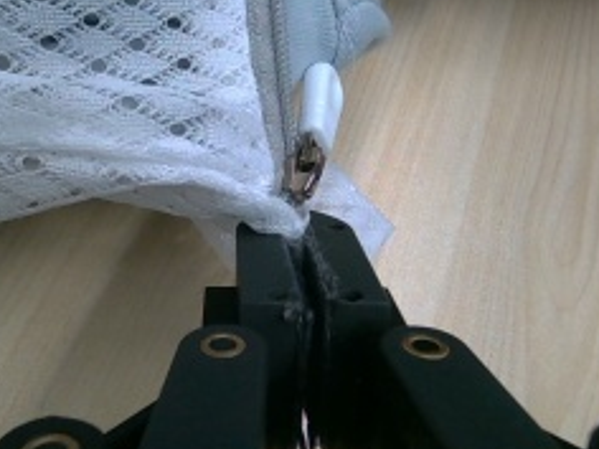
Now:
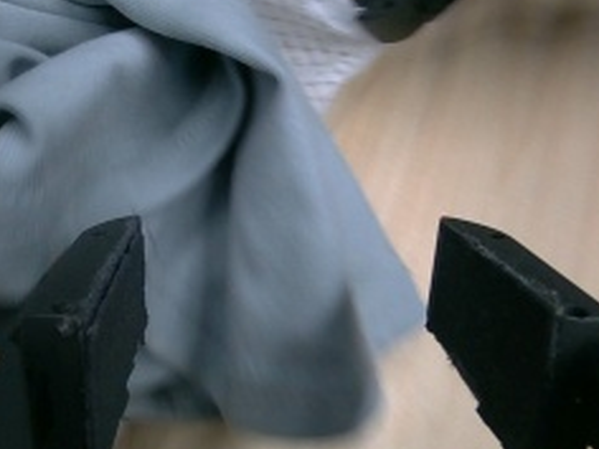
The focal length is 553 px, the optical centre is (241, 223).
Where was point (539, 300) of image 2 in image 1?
on the gripper
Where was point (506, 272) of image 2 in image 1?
on the gripper
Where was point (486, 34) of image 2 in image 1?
out of view
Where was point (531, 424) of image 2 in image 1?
on the gripper
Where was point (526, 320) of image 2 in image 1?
on the gripper
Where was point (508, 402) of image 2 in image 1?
on the gripper
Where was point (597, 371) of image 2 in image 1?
on the gripper
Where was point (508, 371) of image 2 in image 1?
on the gripper
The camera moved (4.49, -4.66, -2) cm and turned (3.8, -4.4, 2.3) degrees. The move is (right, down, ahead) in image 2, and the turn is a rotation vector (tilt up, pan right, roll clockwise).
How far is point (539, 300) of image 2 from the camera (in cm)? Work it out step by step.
In image 1: it moves with the camera, so can't triangulate
Depth by eye ≈ 7.1 cm
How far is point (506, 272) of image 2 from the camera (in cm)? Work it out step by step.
In image 1: it moves with the camera, so can't triangulate
Depth by eye ≈ 7.9 cm
